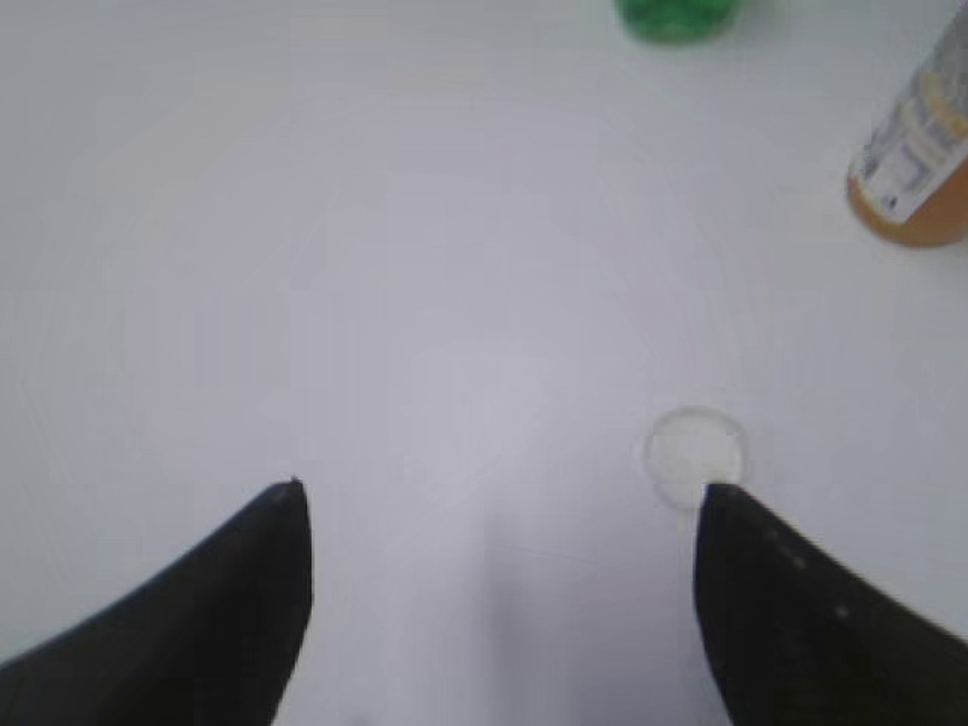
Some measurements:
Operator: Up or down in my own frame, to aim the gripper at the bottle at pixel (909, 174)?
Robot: Up.
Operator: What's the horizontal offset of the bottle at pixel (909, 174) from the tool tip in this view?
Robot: Right: 14.2 cm.
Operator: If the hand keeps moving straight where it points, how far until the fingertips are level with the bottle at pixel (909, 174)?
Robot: 16.3 cm.
